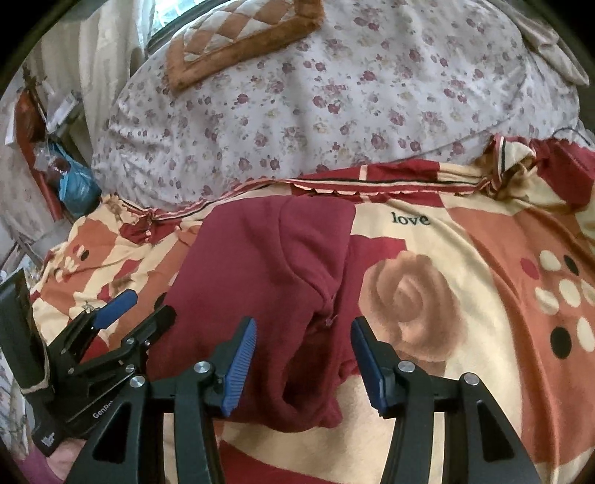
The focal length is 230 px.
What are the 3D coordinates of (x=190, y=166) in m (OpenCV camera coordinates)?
(-0.255, -0.227, 0.459)

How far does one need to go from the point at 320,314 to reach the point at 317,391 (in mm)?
46

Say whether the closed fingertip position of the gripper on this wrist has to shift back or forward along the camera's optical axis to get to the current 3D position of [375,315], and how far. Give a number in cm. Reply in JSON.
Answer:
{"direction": "forward", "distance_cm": 5.8}

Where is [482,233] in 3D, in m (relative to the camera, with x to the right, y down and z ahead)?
(0.229, -0.039, 0.220)

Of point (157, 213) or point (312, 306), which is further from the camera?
point (157, 213)

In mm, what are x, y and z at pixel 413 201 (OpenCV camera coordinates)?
(175, -95, 311)

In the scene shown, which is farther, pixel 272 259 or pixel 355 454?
pixel 272 259

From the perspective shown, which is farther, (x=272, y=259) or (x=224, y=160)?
(x=224, y=160)

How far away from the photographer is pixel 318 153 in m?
0.38

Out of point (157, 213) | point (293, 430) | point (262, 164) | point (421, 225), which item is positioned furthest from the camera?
point (157, 213)

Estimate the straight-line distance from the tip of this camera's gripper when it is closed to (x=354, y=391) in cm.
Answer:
7.2

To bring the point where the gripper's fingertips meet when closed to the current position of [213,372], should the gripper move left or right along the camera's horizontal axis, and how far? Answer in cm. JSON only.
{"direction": "left", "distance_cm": 3.2}

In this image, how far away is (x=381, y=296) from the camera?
0.20 m

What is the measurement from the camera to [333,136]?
1.173 feet

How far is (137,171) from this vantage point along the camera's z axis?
51.1 centimetres

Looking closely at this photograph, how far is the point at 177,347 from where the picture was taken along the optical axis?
15.7cm

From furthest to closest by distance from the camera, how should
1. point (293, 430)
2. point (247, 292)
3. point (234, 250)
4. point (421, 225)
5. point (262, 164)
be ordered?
point (262, 164)
point (421, 225)
point (234, 250)
point (247, 292)
point (293, 430)

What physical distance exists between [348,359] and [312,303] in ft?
0.19

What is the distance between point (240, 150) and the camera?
16.25 inches

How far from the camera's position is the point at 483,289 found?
168 millimetres

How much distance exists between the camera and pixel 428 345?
0.15m

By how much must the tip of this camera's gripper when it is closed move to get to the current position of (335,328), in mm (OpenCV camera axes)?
(23, 7, 20)

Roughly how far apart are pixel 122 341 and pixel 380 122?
45.2 centimetres

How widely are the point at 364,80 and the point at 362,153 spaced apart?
0.505 feet

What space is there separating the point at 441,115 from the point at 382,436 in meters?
0.47

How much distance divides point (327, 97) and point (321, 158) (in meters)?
0.12

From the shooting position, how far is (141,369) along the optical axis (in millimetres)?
107
